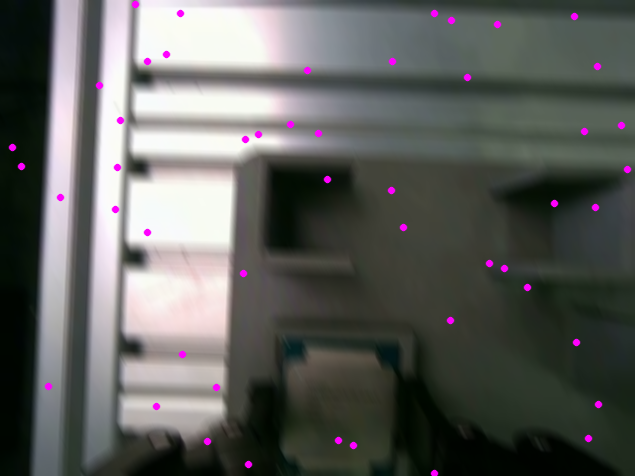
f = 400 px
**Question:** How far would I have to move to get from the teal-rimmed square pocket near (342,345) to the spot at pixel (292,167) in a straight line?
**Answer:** 7.1 centimetres

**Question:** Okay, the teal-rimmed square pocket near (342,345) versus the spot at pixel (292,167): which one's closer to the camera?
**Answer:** the spot at pixel (292,167)

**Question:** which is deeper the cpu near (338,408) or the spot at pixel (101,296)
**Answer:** the spot at pixel (101,296)

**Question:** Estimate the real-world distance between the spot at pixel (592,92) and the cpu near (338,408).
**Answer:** 17.6 centimetres

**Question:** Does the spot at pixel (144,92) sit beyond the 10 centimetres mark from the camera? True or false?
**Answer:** true

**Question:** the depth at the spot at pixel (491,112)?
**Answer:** 17.4 centimetres

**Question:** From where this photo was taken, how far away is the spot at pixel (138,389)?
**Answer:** 17.3 centimetres

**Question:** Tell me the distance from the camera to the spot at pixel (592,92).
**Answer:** 17.4 centimetres

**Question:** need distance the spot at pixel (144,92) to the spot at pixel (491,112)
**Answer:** 15.5 centimetres

